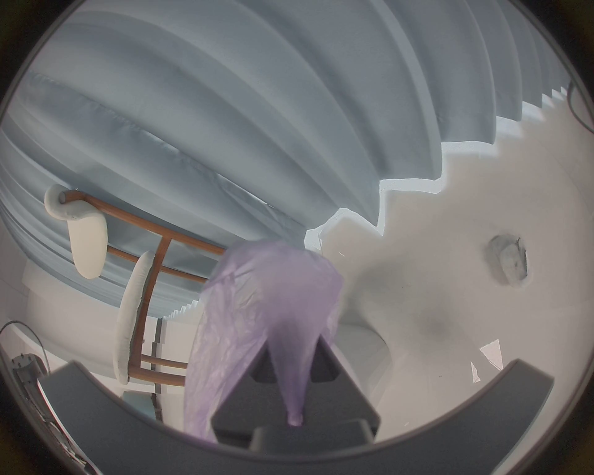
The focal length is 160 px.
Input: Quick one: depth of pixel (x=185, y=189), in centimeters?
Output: Roughly 24.7 cm.
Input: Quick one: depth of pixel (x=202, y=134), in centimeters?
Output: Roughly 22.2 cm.
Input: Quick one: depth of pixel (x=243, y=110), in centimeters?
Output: Roughly 22.8 cm.
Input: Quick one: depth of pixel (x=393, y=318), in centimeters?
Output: Roughly 28.8 cm.
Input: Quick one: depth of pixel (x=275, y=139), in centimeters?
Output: Roughly 27.8 cm.
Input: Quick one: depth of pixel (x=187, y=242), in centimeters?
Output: Roughly 41.1 cm.
